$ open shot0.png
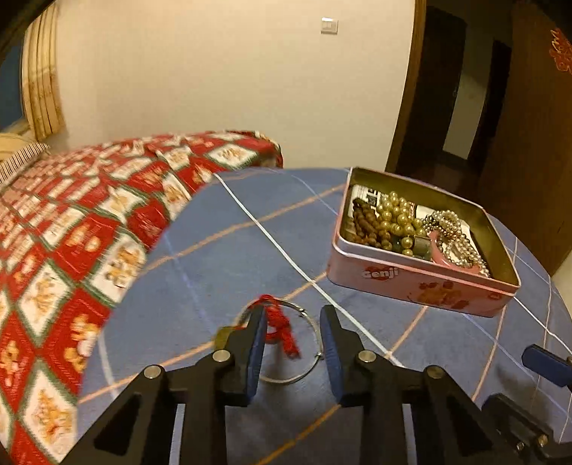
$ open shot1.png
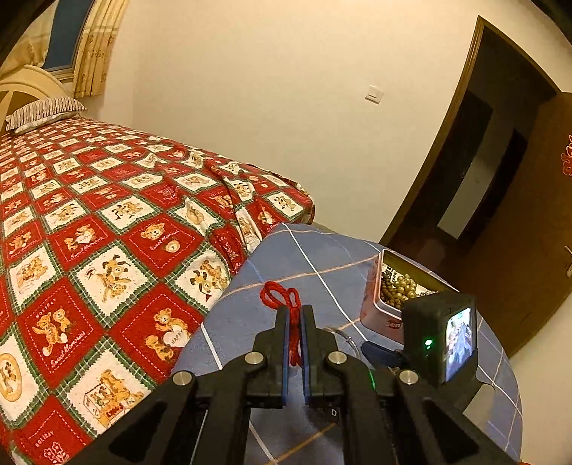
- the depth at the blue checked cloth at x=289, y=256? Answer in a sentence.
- It's about 335 mm away.
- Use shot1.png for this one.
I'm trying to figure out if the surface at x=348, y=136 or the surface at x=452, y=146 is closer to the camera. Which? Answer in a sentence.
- The surface at x=348, y=136 is nearer.
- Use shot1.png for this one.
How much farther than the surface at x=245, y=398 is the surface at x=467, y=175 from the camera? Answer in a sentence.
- That's about 2254 mm.
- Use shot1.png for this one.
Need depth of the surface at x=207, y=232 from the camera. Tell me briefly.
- Somewhere near 323 mm.
